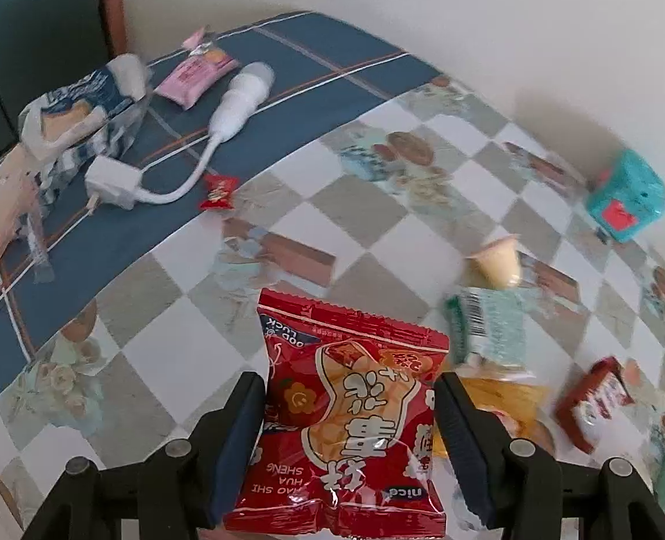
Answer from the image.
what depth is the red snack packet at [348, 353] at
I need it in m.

About 0.106 m.

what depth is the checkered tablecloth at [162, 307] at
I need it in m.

About 0.229 m.

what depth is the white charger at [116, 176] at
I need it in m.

About 0.236 m.

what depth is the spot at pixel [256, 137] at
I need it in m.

About 0.321 m.

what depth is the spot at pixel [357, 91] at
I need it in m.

About 0.386 m.

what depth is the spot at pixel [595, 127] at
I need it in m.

About 0.345 m.

